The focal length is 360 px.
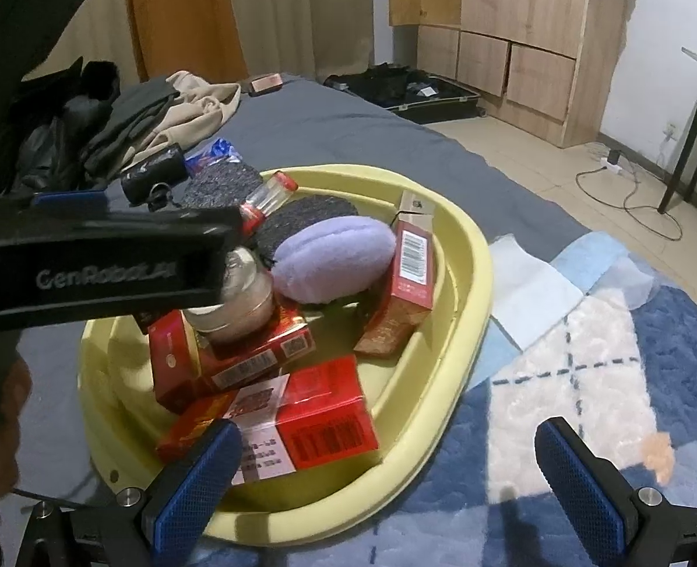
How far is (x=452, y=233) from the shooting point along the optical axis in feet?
0.739

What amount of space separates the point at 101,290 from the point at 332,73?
2.188m

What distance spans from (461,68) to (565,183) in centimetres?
97.3

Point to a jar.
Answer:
[238, 298]

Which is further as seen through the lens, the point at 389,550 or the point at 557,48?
the point at 557,48

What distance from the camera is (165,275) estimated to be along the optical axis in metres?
0.081

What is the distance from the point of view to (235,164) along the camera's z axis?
9.96 inches

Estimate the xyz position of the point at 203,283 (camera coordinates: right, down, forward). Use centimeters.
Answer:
(-3.8, -0.1, 8.8)

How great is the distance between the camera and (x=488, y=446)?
0.502 ft

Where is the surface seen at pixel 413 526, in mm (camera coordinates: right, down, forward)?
(27, 110, 133)

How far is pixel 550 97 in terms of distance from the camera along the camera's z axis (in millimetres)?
1317

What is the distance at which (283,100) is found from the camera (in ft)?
1.723

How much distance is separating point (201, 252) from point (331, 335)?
0.139 m

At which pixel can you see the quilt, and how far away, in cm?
[587, 397], 15.6 cm

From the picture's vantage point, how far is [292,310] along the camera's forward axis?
17.7cm

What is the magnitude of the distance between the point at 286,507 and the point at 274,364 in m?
0.073

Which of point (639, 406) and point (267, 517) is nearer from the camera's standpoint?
point (267, 517)

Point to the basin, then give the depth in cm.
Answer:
(459, 339), 16.3 cm

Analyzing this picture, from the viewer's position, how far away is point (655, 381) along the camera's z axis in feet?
0.488

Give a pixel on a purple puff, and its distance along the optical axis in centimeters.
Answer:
(334, 257), 15.8 centimeters

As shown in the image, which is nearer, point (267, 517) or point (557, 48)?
point (267, 517)
